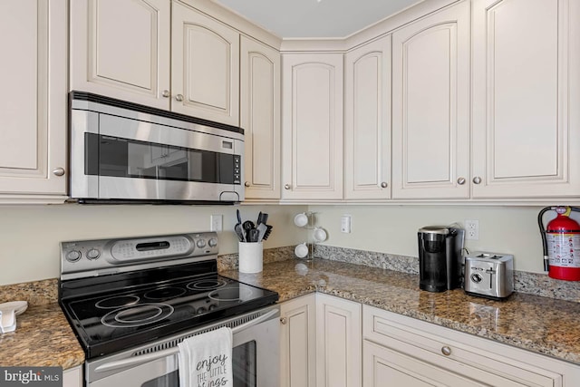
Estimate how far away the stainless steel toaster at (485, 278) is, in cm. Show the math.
Edge pixels: (463, 275), (514, 275)
Real span ~ 22.9 cm
Span in the image = 514 - 463 = 51 px
Focal length ~ 320 px
Distance = focal length * real span / span in the image = 320 * 22.9 / 51 = 143.7 cm
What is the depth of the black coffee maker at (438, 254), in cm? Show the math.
Edge pixels: (440, 225), (440, 292)
Real span ~ 32.9 cm
Span in the image = 292 - 225 = 67 px
Distance = focal length * real span / span in the image = 320 * 32.9 / 67 = 157.1 cm
